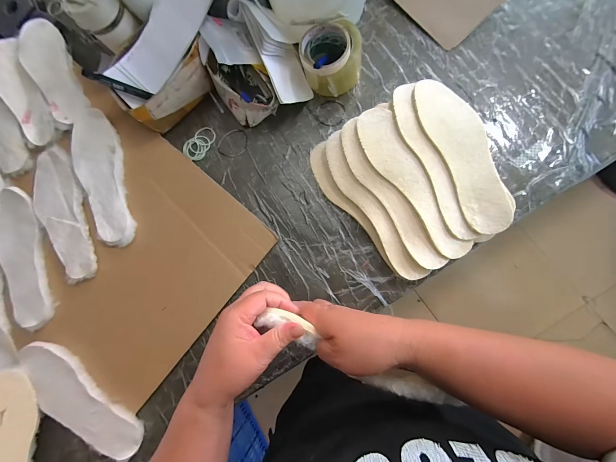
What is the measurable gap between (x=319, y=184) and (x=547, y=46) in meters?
0.442

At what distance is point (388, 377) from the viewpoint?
276mm

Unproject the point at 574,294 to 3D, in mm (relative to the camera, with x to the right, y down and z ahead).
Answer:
(1042, 248, 1053)

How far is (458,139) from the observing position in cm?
43.2

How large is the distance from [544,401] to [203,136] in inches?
24.26

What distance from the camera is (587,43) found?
0.437 m

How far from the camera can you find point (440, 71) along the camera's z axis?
0.479 meters

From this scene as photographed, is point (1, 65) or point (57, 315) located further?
point (1, 65)

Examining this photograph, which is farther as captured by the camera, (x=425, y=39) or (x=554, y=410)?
(x=425, y=39)

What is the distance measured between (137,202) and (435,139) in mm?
562

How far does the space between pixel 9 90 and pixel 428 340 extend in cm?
91.3

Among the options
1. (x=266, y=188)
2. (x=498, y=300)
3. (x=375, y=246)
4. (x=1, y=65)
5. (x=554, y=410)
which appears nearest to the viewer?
(x=554, y=410)

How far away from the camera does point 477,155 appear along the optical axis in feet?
1.403

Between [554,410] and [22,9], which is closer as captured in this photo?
[554,410]

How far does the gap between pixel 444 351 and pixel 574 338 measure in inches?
49.69

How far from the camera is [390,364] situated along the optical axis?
242 mm

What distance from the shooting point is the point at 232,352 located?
0.843 ft

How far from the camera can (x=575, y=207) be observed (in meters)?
1.054

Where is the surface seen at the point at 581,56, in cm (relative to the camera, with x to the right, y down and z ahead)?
(44.3, -28.2, 43.7)

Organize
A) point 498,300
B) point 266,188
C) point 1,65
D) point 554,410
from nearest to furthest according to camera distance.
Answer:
point 554,410 < point 266,188 < point 1,65 < point 498,300

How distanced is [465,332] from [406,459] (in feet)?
0.366

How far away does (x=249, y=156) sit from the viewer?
0.530 metres

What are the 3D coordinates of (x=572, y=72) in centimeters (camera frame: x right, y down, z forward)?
(42.9, -25.6, 43.7)
